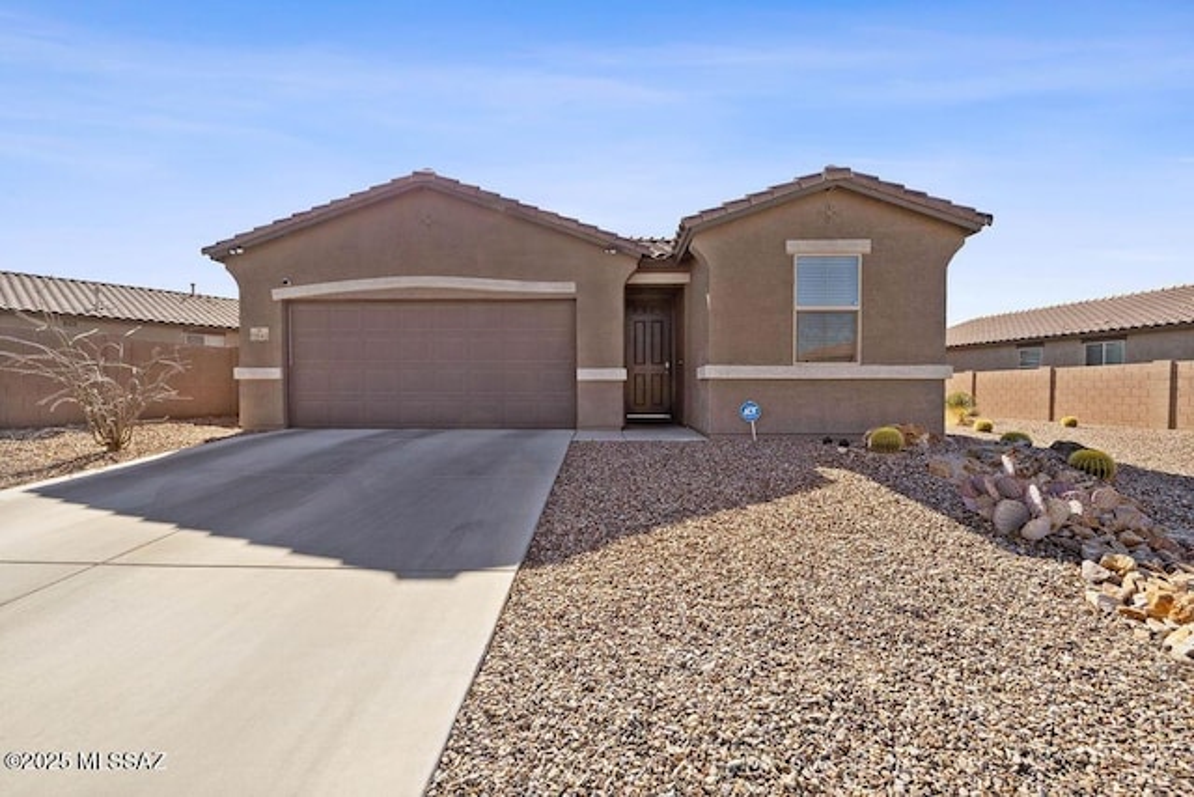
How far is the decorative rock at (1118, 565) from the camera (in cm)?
464.5
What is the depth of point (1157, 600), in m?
3.917
